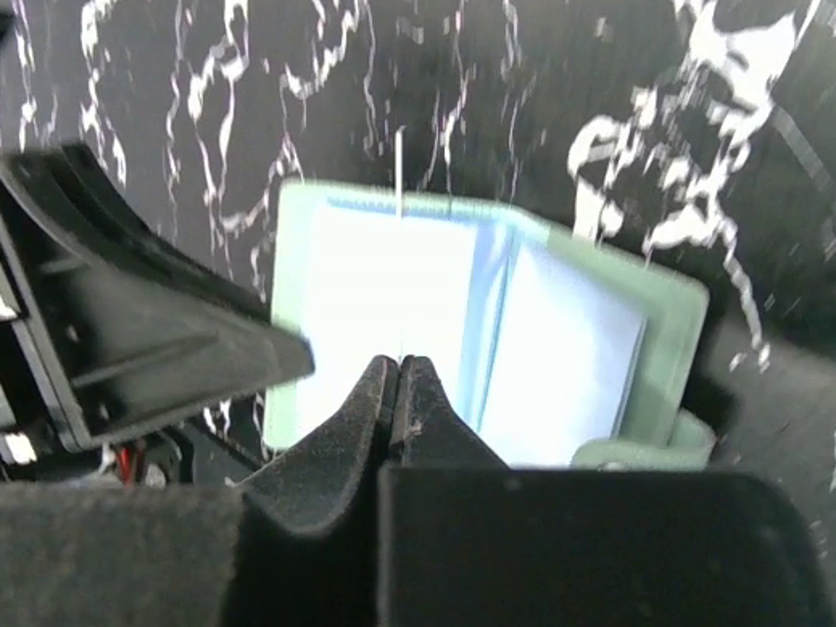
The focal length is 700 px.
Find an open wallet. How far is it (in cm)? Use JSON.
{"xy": [558, 347], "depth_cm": 24.2}
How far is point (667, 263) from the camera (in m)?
0.22
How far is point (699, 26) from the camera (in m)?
0.20
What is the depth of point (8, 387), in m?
0.22
